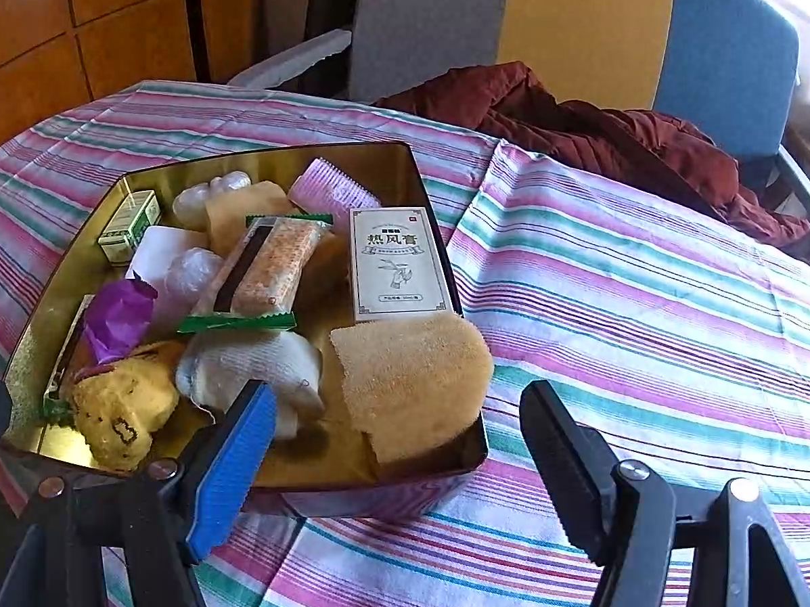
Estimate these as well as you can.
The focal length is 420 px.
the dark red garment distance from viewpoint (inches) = 20.0
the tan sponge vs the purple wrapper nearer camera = tan sponge
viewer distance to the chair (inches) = 27.7
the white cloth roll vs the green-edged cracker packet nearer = white cloth roll
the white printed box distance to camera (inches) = 9.3
